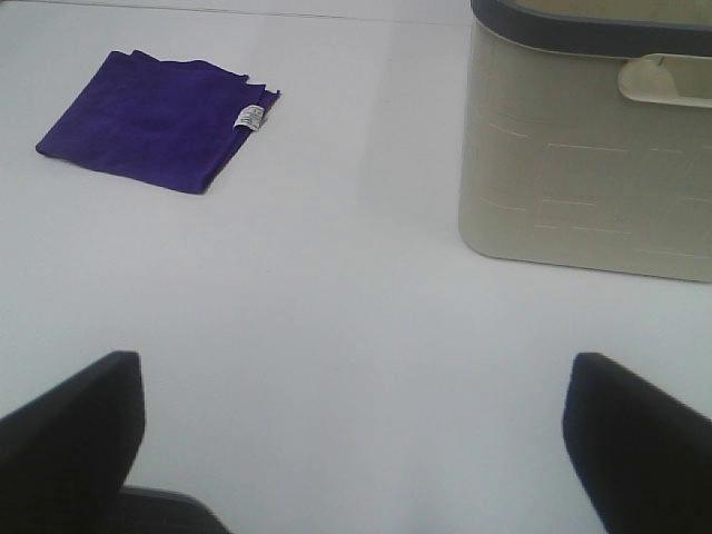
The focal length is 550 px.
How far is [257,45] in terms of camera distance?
66.0cm

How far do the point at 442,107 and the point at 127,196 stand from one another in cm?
32.3

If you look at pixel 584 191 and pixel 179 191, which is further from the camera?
pixel 179 191

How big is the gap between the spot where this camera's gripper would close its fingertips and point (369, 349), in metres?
0.287

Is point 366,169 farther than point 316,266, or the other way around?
point 366,169

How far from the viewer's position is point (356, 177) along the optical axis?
1.701 ft

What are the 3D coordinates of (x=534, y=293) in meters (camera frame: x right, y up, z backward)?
(0.139, -0.035, -0.435)

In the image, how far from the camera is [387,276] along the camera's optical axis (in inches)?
17.56

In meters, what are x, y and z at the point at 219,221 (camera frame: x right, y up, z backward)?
(-0.118, 0.022, -0.483)

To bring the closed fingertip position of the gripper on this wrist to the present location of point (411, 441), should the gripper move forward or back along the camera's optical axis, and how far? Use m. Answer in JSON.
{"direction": "forward", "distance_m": 0.242}

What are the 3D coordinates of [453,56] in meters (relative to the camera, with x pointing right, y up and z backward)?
(0.112, 0.220, -0.643)

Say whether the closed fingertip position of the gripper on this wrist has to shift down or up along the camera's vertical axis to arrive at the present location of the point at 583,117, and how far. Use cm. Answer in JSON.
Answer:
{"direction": "up", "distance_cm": 10.7}

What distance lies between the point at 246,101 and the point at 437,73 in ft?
0.698

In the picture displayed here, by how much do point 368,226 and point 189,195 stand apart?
0.165 meters

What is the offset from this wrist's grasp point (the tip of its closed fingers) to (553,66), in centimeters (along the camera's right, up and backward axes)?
(10.7, 13.0, -18.3)

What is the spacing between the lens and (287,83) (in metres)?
0.612

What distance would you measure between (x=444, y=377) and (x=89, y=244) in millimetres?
309

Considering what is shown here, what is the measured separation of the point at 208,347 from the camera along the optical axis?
15.97 inches

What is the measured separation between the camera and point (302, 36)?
2.204ft

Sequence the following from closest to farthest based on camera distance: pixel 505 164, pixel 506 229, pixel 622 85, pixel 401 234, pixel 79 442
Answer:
pixel 79 442, pixel 622 85, pixel 505 164, pixel 506 229, pixel 401 234

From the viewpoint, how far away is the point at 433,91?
0.600 meters

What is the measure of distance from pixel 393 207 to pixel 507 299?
13.0cm

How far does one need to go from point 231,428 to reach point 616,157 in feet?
0.983

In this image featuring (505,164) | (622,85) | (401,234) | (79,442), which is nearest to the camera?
(79,442)

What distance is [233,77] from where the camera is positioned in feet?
2.012

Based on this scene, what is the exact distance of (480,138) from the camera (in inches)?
14.34

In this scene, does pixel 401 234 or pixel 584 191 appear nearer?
pixel 584 191
